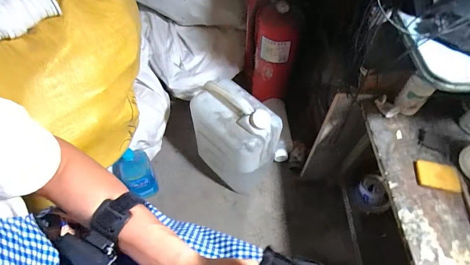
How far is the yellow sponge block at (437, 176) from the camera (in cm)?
53.0
